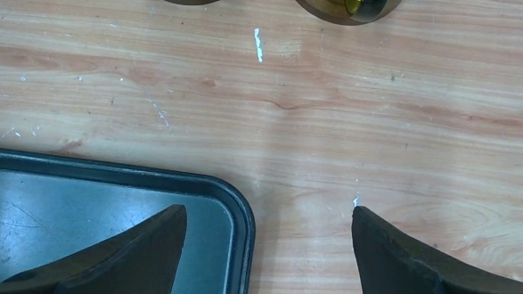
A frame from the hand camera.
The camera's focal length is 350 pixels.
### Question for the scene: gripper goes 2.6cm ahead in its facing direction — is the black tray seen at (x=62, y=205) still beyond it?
yep

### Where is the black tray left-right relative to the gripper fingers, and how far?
15.0cm left

